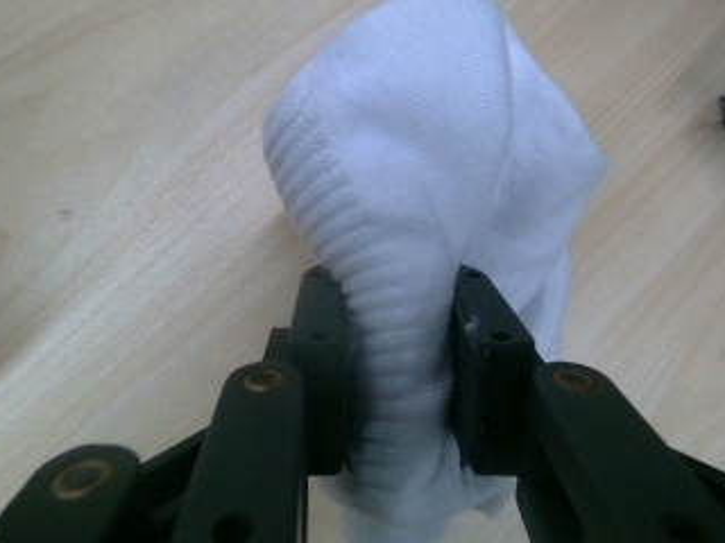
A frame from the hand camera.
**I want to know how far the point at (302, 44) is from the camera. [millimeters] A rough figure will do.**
136

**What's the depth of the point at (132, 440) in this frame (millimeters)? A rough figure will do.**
122

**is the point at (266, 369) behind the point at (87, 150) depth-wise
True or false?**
false

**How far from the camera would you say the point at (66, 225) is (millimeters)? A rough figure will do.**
120

